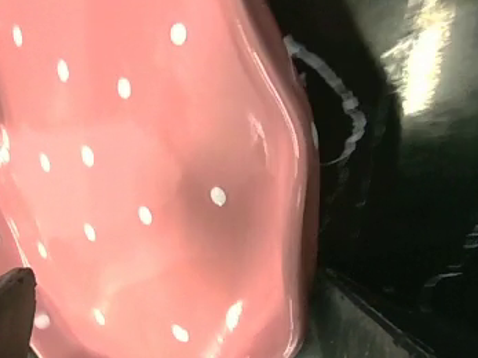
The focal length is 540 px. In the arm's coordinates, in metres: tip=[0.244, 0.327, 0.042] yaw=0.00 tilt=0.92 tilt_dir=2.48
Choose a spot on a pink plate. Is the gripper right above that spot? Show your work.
Pink plate: at (108, 48)
Where the gripper would land: (220, 259)
Gap right in the image ≈ -0.045 m
Gap up in the image ≈ 0.059 m
Image right, in the arm's axes = (cos(yaw), sin(yaw)) = (cos(0.00), sin(0.00)) = (1.000, 0.000)
Image up, in the arm's axes = (-sin(yaw), cos(yaw)) = (0.000, 1.000)
Move = gap right × image right + gap up × image up = -0.045 × (1.000, 0.000) + 0.059 × (0.000, 1.000) = (-0.045, 0.059) m
New position = tip + move = (0.244, 0.327) + (-0.045, 0.059) = (0.199, 0.386) m
Length of the move = √((-0.045)² + 0.059²) = 0.074 m
Lined up (within 0.02 m)? 0.074 ≥ 0.02, so no
